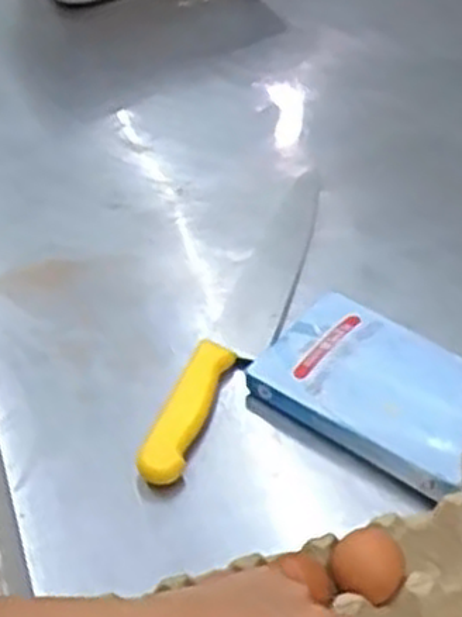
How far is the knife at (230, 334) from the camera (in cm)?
80.6
